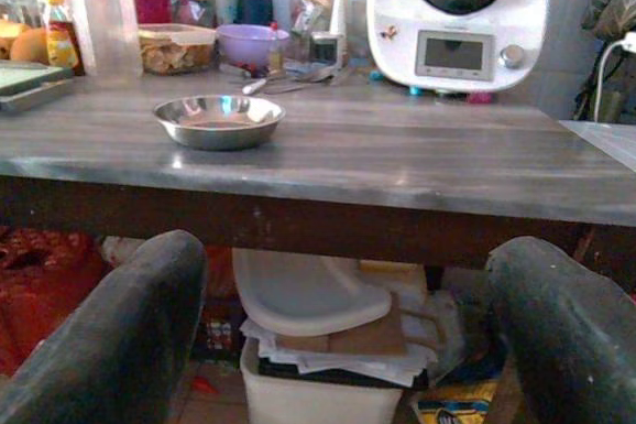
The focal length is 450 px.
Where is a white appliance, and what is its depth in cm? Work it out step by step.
Pixel: (461, 26)
Endpoints: (366, 31), (545, 31)
Size in pixels = 545 - 366 = 179 px
Real size ~ 28.5 cm
Distance from the camera = focal length * real size / size in pixels = 450 * 28.5 / 179 = 71.6 cm
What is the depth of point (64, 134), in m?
0.467
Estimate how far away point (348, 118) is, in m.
0.594
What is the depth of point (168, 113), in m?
0.479
